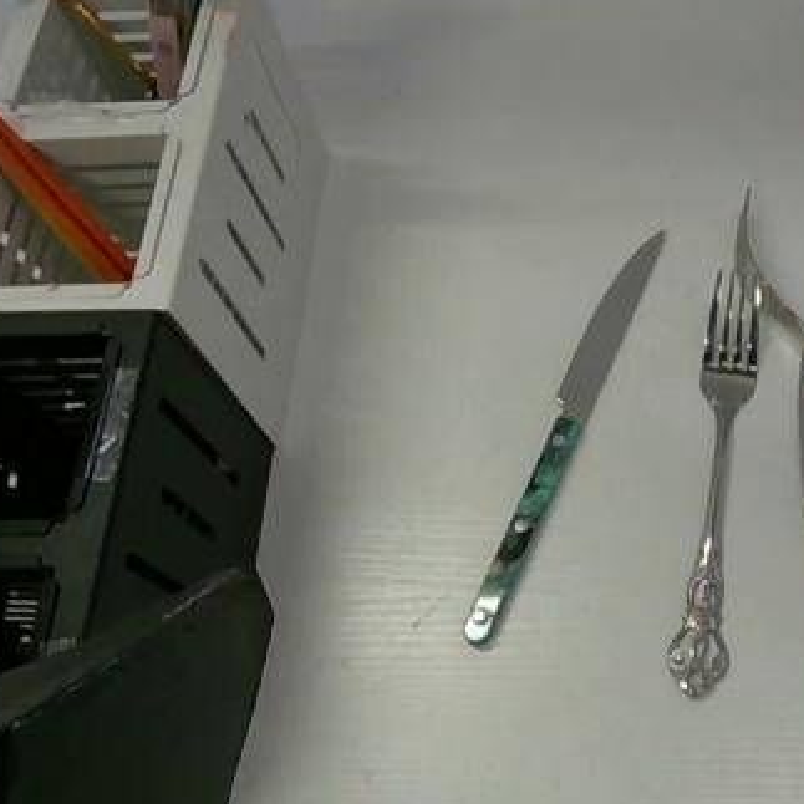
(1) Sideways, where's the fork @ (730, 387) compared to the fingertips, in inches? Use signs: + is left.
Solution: -3
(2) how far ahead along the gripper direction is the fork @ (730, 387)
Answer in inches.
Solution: 10
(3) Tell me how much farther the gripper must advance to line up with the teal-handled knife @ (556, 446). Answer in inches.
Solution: 9
